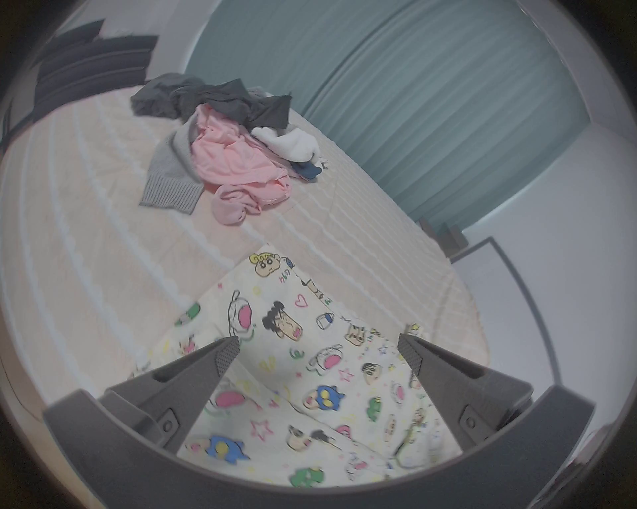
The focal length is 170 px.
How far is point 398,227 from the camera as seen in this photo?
0.85m

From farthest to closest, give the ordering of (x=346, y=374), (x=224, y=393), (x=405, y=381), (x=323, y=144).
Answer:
(x=323, y=144), (x=405, y=381), (x=346, y=374), (x=224, y=393)

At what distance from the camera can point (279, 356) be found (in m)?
0.19

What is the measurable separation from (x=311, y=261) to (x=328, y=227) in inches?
5.56

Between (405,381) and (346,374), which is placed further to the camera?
(405,381)

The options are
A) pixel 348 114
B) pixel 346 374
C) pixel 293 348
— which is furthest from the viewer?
pixel 348 114

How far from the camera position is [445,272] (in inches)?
31.25

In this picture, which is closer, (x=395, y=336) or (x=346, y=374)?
(x=346, y=374)

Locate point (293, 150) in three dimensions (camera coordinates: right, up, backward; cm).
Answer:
(-5.8, 24.2, -36.0)

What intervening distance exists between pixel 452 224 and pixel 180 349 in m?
1.99

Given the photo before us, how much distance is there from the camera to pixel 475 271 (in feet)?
3.31

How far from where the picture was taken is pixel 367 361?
0.888 ft

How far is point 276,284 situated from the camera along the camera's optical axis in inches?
10.06

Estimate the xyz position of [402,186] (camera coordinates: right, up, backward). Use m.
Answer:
(0.719, 0.582, -1.313)

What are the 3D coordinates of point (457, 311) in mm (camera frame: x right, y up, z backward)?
(626, -257, -618)

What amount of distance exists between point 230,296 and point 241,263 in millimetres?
55

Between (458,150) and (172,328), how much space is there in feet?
5.73

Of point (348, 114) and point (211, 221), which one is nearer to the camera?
point (211, 221)

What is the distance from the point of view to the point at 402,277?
0.56 m

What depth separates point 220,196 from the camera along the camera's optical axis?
0.23 metres

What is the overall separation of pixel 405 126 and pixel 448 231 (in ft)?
3.32

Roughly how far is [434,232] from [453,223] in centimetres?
21.6

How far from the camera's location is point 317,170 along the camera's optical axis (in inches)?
18.22
